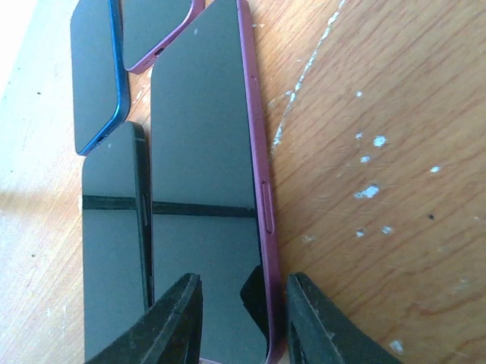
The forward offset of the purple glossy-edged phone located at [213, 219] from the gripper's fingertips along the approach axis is 0.03 meters.
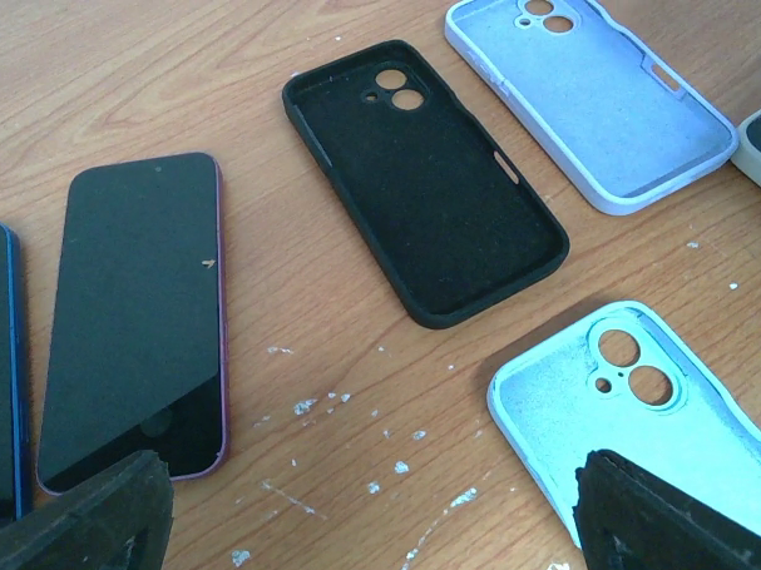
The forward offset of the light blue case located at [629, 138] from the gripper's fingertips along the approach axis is 0.18 meters.
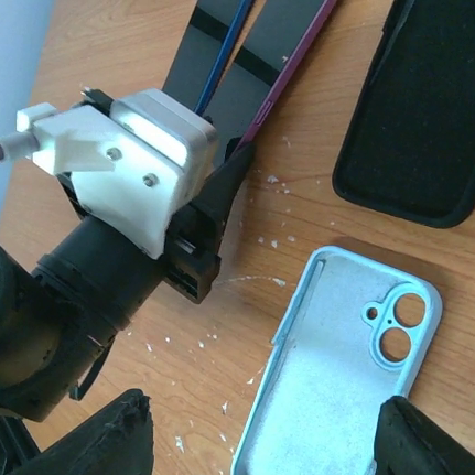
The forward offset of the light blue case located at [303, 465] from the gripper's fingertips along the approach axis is 0.08 meters.
